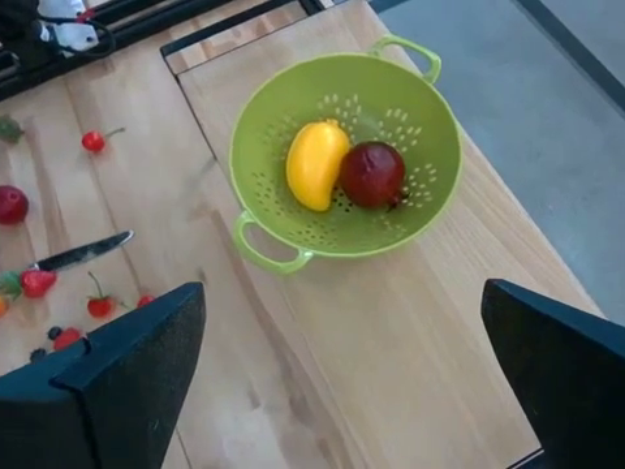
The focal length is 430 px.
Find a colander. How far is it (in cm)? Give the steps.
Position in the image: (343, 155)
Endpoints: (233, 183), (457, 124)
Apparent span = √((457 − 233)² + (183 − 124)²) = 232 px
True span ≈ 15.2 cm
Distance = focal length × true span / apparent span = 430 × 15.2 / 232 = 28.2 cm
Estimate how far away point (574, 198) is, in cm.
139.7
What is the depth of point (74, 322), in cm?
46.7
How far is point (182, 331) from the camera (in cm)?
9.1
